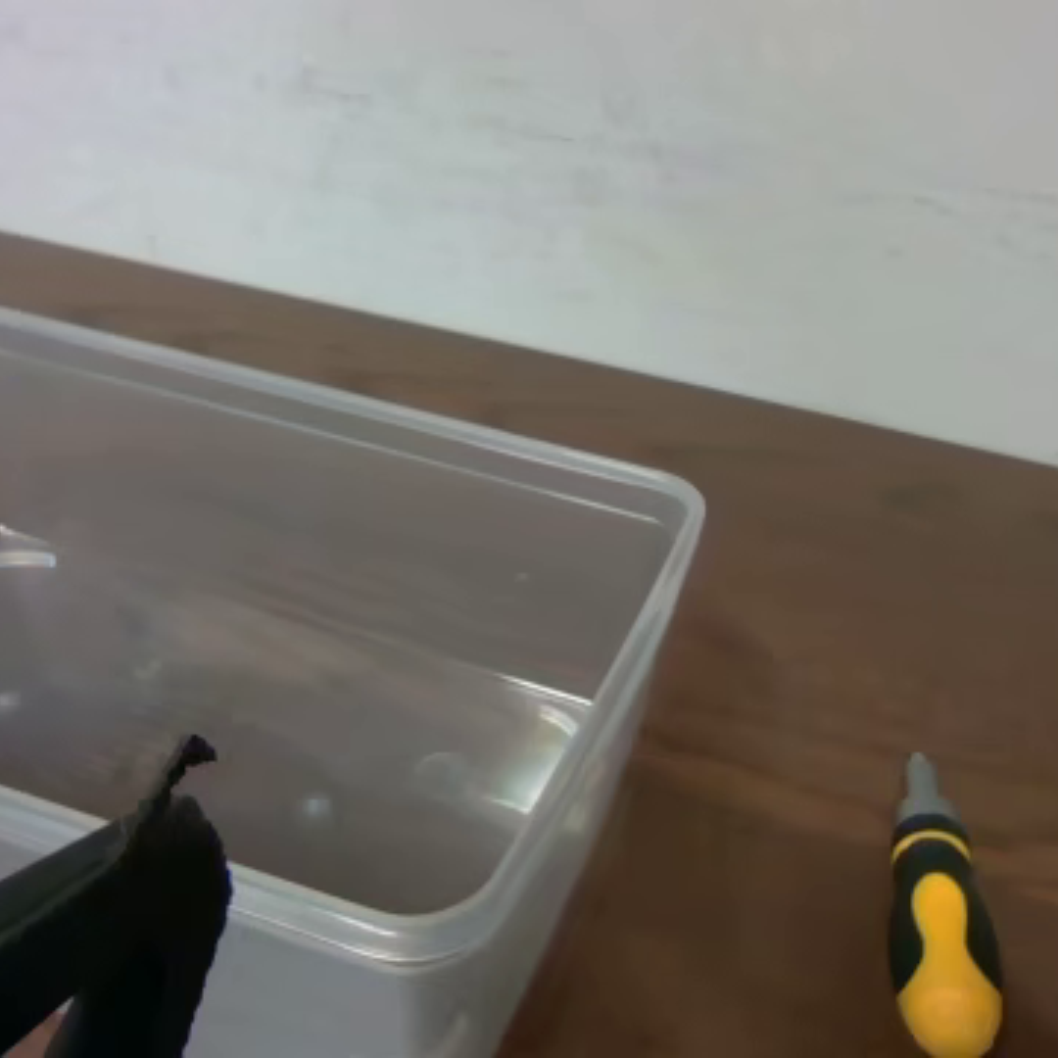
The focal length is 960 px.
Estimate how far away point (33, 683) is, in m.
0.329
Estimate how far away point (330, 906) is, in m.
0.175
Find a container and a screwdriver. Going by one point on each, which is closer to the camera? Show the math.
Container: at (107, 542), depth ≈ 38.3 cm
Screwdriver: at (944, 944), depth ≈ 25.5 cm
Comparison: 25.5 < 38.3
Closer: screwdriver
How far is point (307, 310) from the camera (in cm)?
65.8
